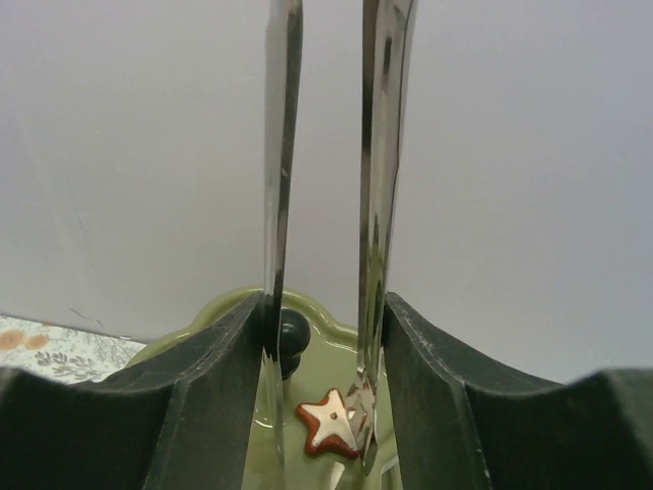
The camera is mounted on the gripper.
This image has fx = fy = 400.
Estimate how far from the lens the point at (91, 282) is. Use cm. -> Approximately 53.9 centimetres.
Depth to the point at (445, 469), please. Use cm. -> Approximately 6.9 centimetres.
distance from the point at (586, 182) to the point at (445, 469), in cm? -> Approximately 38.3 centimetres.
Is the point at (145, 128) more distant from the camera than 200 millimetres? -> Yes.
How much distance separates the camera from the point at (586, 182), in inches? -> Approximately 14.4 inches.
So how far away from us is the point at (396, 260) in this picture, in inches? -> Approximately 17.7 inches.
